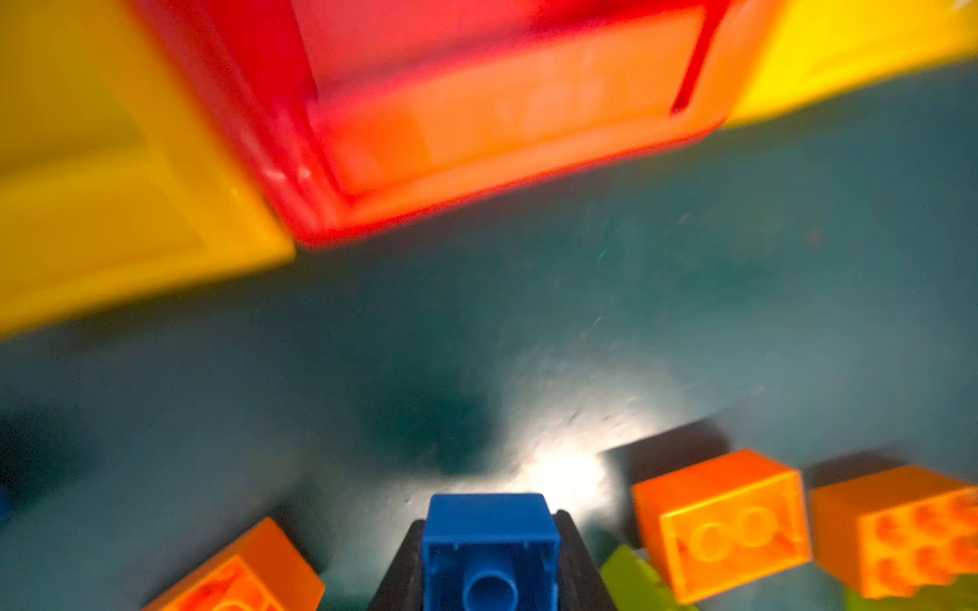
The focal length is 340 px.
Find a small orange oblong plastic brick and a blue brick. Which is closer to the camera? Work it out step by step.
Small orange oblong plastic brick: at (721, 514), depth ≈ 12.2 cm
Blue brick: at (490, 542), depth ≈ 7.7 cm
Compare the depths: 7.7 < 12.2
Closer to the camera: blue brick
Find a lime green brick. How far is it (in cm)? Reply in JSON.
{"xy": [640, 590], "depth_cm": 12.4}
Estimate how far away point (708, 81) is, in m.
0.085
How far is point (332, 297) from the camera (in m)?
0.121
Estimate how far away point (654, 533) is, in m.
0.125
